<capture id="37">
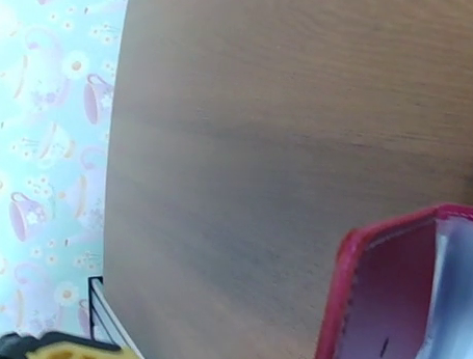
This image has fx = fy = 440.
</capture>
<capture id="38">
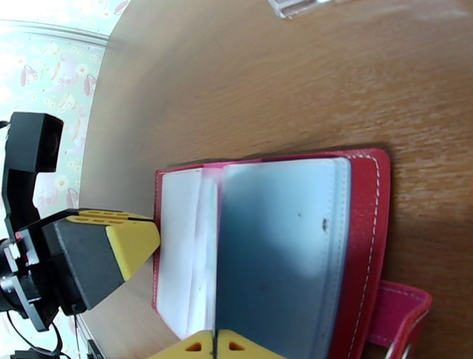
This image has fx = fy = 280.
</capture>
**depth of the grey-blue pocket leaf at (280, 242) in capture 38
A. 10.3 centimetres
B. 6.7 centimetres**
A

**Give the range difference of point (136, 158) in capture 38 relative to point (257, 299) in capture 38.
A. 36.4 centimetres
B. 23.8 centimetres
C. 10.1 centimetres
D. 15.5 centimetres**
D

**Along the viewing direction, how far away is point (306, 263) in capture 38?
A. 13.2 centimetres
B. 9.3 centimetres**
B

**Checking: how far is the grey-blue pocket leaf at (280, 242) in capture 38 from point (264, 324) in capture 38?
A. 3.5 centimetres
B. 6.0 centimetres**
A

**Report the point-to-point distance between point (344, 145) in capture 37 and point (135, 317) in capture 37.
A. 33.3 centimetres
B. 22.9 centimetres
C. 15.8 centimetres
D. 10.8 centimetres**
A

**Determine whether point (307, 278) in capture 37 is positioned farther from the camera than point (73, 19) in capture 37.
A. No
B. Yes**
A

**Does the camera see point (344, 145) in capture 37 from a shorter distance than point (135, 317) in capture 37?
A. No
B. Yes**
B

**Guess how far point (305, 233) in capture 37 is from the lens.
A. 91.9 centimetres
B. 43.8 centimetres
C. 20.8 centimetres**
C

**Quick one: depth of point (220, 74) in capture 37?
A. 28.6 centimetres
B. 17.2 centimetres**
A

